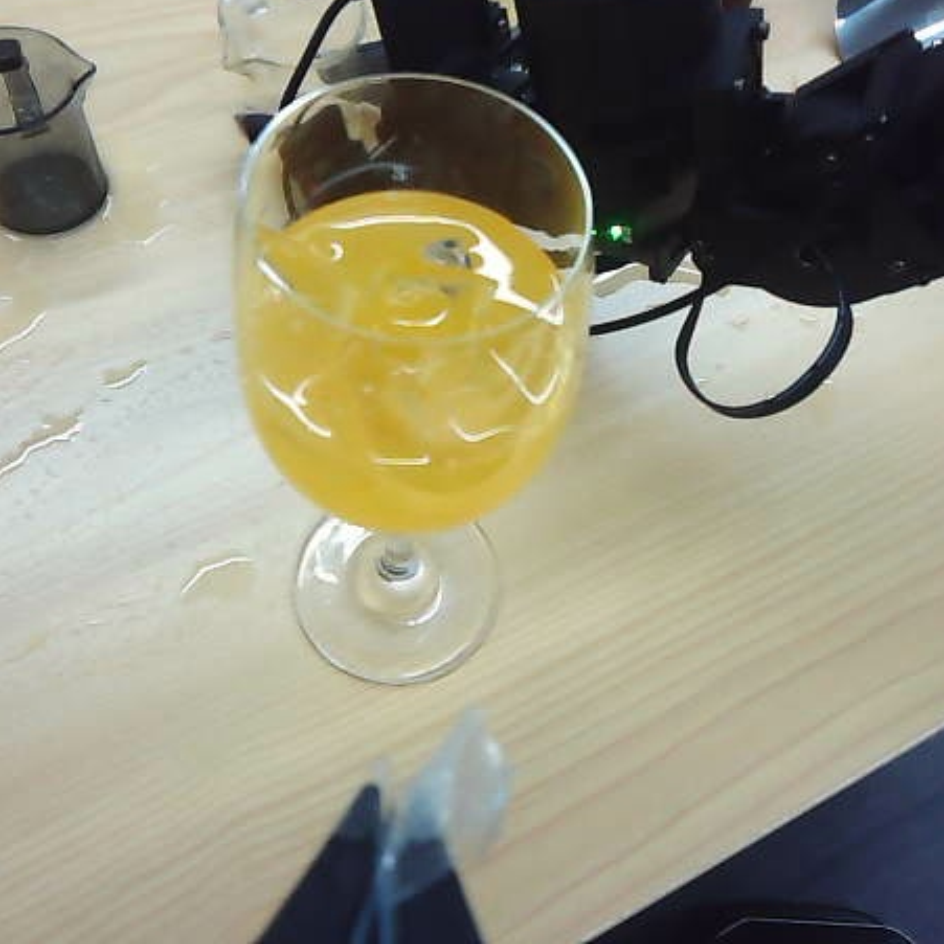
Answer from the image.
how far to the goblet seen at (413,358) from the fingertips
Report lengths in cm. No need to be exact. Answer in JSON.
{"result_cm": 9}
